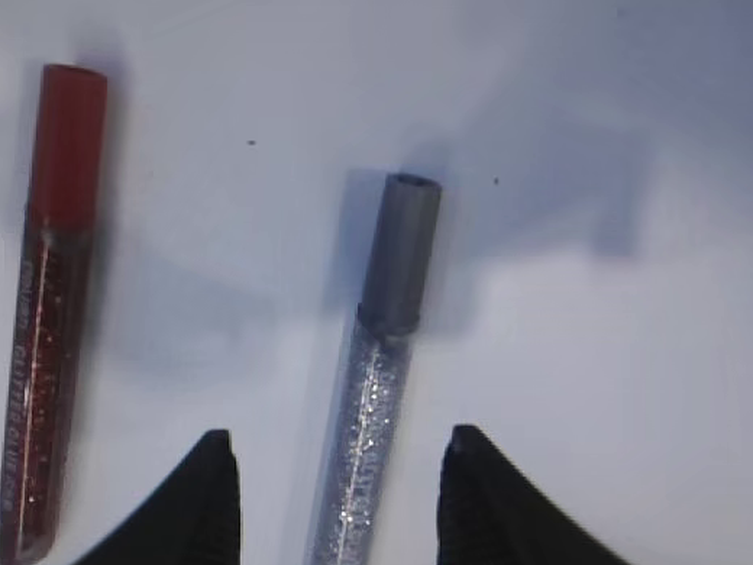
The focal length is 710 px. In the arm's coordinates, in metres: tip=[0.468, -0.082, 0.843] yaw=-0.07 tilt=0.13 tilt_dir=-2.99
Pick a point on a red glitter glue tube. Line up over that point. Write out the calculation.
Red glitter glue tube: pixel (51, 312)
Where the gripper would land: (354, 336)
Offset right in the picture ≈ -0.068 m
Offset up in the picture ≈ 0.003 m
Picture right, in the arm's axes = (cos(yaw), sin(yaw)) = (cos(-0.07), sin(-0.07)) = (0.998, -0.070)
Picture up, in the arm's axes = (-sin(yaw), cos(yaw)) = (0.070, 0.998)
Move = offset right × picture right + offset up × picture up = -0.068 × (0.998, -0.070) + 0.003 × (0.070, 0.998) = (-0.068, 0.008) m
Target = tip + move = (0.468, -0.082) + (-0.068, 0.008) = (0.400, -0.074) m
Distance to move = √((-0.068)² + 0.008²) = 0.068 m
Lined up before the move (within 0.02 m)? 0.068 ≥ 0.02, so no
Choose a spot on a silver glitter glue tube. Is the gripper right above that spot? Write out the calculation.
Silver glitter glue tube: pixel (371, 415)
Where the gripper would land: (354, 336)
Offset right in the picture ≈ 0.004 m
Offset up in the picture ≈ -0.018 m
Picture right, in the arm's axes = (cos(yaw), sin(yaw)) = (cos(-0.07), sin(-0.07)) = (0.998, -0.070)
Picture up, in the arm's axes = (-sin(yaw), cos(yaw)) = (0.070, 0.998)
Move = offset right × picture right + offset up × picture up = 0.004 × (0.998, -0.070) + (-0.018) × (0.070, 0.998) = (0.003, -0.018) m
Target = tip + move = (0.468, -0.082) + (0.003, -0.018) = (0.471, -0.100) m
Distance to move = √(0.003² + (-0.018)²) = 0.018 m
Lined up (within 0.02 m)? 0.018 < 0.02, so yes
